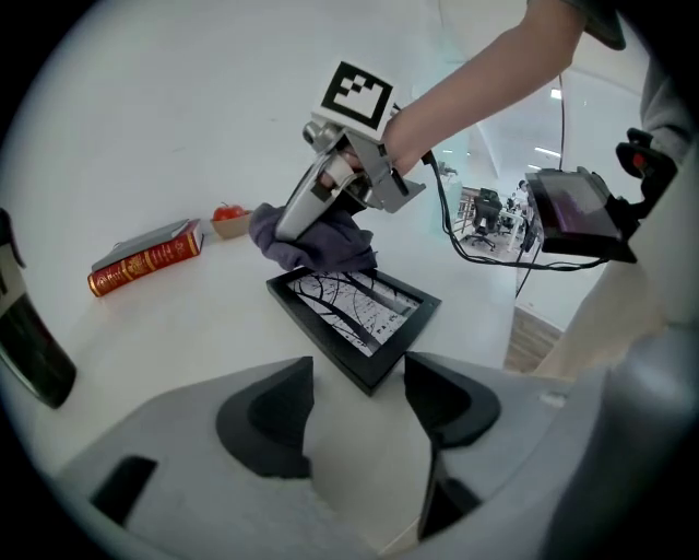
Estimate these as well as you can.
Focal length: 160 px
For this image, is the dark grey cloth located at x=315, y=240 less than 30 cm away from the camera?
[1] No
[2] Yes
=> [2] Yes
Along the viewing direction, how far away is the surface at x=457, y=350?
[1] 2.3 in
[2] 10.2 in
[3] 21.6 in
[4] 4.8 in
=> [4] 4.8 in
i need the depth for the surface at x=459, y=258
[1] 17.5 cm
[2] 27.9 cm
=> [2] 27.9 cm
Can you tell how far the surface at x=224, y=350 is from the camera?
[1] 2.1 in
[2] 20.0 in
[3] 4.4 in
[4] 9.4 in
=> [3] 4.4 in
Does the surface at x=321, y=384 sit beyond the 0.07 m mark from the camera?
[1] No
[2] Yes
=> [2] Yes
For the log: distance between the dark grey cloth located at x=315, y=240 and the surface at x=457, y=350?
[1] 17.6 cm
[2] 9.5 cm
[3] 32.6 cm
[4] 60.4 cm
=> [1] 17.6 cm
